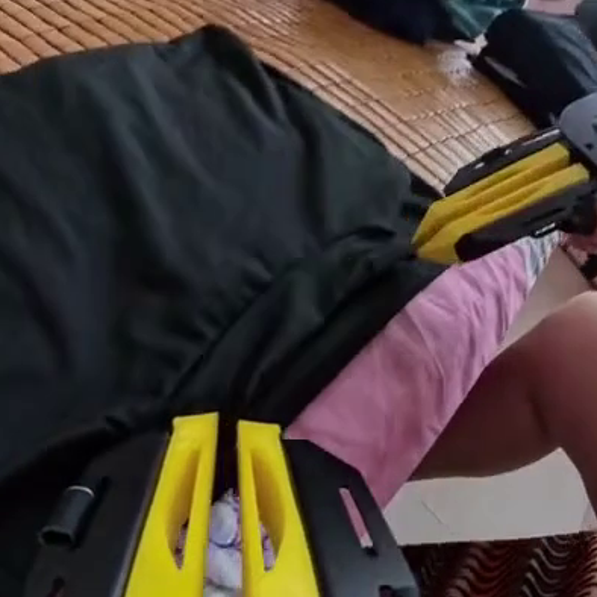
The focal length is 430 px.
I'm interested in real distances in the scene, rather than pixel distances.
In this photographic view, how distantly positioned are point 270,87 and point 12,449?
0.43m

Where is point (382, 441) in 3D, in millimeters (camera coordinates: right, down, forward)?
(61, 97, 286)

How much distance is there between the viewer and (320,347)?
29.2 centimetres

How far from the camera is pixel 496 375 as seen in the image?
1.809 feet

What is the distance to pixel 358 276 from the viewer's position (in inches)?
13.62

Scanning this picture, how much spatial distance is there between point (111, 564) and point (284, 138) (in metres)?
0.42

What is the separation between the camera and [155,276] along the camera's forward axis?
0.27m

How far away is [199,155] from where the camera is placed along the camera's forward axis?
1.188 ft

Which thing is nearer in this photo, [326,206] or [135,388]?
[135,388]

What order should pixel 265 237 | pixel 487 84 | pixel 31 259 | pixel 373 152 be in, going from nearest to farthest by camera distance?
pixel 31 259, pixel 265 237, pixel 373 152, pixel 487 84

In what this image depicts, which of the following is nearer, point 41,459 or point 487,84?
point 41,459

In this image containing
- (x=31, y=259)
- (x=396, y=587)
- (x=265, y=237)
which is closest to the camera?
(x=396, y=587)

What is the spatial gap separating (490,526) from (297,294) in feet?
3.53

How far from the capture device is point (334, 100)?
20.52 inches

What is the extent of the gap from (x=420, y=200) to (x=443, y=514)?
0.87 m

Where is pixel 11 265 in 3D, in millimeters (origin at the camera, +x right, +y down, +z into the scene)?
(-180, -31, 236)

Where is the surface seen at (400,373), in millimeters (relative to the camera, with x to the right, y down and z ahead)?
(77, 53, 315)

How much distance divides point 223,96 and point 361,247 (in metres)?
0.22

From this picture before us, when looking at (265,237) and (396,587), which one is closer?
(396,587)

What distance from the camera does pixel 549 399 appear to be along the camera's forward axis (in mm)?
475

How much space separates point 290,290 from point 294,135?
0.21 metres

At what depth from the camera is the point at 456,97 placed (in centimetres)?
71.8

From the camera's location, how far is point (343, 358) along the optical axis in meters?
0.30
